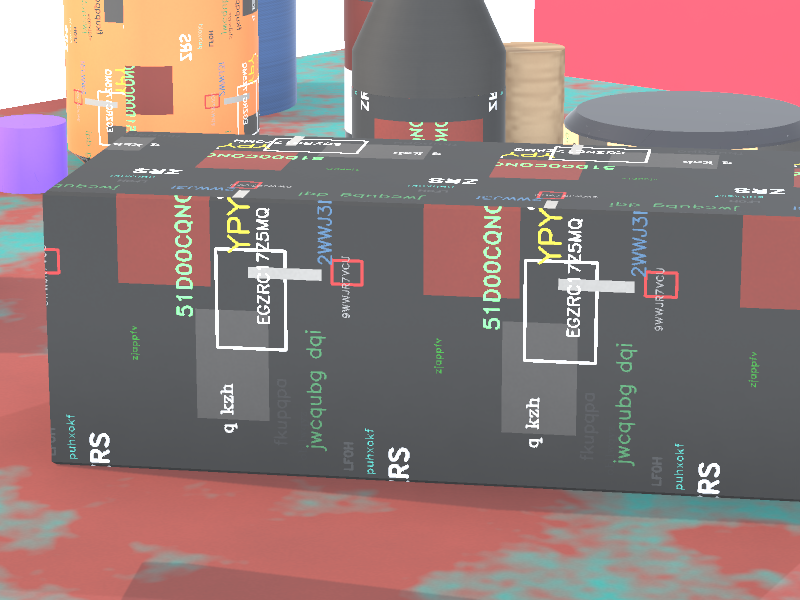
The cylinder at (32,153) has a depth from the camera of 896 mm.
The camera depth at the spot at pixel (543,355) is 581 mm.
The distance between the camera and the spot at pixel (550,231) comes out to 574 mm.
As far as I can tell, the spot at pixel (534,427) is 586 mm from the camera.
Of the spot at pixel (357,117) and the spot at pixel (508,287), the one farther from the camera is the spot at pixel (357,117).
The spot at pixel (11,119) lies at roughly 910 mm from the camera.
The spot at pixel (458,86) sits 729 mm from the camera.
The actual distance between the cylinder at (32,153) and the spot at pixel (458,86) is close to 222 mm.
